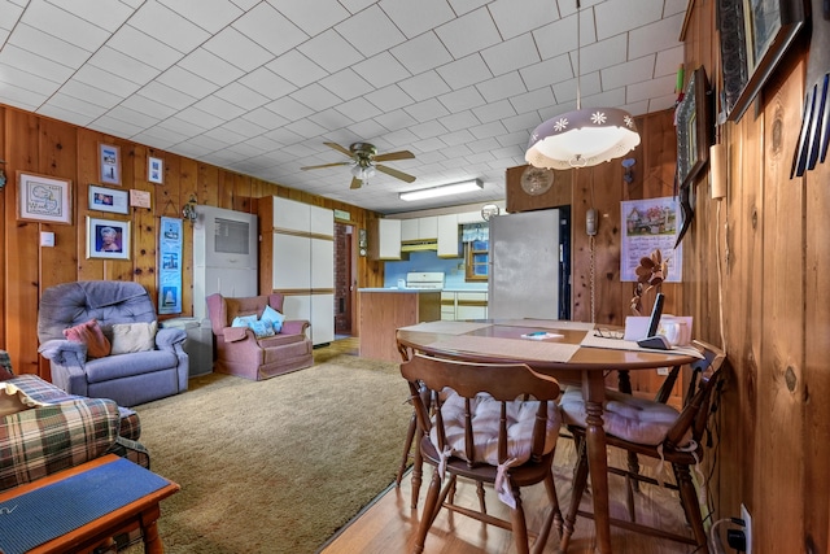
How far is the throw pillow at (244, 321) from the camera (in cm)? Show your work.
Edges: (231, 323), (257, 319)
Actual size ≈ 29.4 cm
Apparent size = √((257 − 231)² + (323 − 319)²) = 26 px
Focal length ≈ 350 px
Depth = focal length × actual size ÷ apparent size = 350 × 29.4 ÷ 26 = 395.8 cm
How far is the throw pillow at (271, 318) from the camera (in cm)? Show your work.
Edges: (262, 313), (283, 325)
Actual size ≈ 28.9 cm
Apparent size = √((283 − 262)² + (325 − 313)²) = 24 px
Depth = focal length × actual size ÷ apparent size = 350 × 28.9 ÷ 24 = 421.5 cm
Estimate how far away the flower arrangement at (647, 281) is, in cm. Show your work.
Edges: (661, 251), (631, 311)
Actual size ≈ 29.6 cm
Apparent size = √((661 − 631)² + (311 − 251)²) = 67 px
Depth = focal length × actual size ÷ apparent size = 350 × 29.6 ÷ 67 = 154.6 cm
